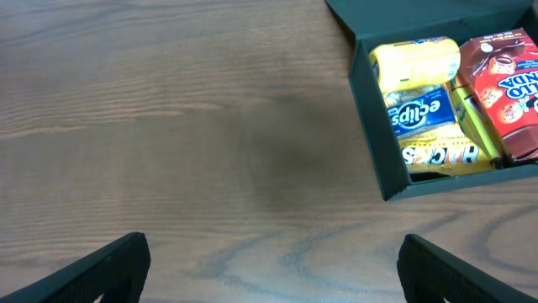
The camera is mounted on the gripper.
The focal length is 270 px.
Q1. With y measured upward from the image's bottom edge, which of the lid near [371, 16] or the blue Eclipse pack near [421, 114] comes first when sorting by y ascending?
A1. the blue Eclipse pack

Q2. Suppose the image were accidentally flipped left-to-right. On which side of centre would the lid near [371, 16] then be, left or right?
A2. left

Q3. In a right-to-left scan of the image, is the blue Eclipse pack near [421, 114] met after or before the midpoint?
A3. before

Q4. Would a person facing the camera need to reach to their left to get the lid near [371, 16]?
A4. yes

